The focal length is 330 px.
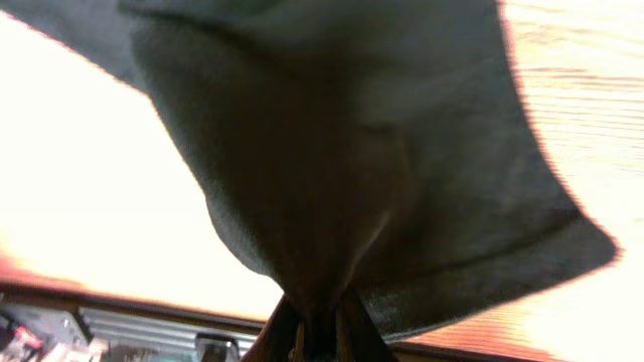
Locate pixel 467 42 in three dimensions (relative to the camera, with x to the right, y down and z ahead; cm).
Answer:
(7.9, -7.3, 17.3)

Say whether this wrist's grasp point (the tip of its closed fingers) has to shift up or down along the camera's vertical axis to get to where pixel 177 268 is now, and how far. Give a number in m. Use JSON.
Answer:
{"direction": "down", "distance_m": 0.053}

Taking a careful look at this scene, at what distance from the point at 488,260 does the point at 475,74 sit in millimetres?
144

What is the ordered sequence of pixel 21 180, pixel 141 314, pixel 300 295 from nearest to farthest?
pixel 300 295, pixel 21 180, pixel 141 314

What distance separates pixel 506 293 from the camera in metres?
0.263

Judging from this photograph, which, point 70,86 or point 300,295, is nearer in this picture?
point 300,295

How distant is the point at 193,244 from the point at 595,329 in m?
0.384

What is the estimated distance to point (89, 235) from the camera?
30.5 cm

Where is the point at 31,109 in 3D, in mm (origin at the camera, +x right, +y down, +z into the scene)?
(-208, -51, 234)

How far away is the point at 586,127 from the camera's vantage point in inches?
7.89

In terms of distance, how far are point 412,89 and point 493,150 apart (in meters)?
0.071

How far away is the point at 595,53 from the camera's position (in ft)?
0.581

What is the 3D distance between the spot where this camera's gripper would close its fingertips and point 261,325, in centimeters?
29.0

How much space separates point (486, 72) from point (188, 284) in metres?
0.317

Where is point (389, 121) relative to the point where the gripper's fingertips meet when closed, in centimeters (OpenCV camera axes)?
(4.3, -7.1, 10.5)

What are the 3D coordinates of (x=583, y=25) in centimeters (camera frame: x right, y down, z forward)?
(13.8, -8.1, 17.0)

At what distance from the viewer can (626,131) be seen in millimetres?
200

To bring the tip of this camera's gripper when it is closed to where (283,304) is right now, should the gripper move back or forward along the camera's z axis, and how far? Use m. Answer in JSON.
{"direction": "back", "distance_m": 0.018}

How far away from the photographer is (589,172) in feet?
0.713

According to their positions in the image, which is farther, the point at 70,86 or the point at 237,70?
the point at 70,86

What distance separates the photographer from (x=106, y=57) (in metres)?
0.196

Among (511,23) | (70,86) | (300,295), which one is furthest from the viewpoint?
(70,86)

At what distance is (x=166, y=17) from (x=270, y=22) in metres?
0.057

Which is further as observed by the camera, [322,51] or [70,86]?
[70,86]

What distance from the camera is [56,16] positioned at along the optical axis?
0.623ft

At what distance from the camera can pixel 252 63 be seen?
0.592 feet

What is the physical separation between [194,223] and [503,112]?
24.9 centimetres
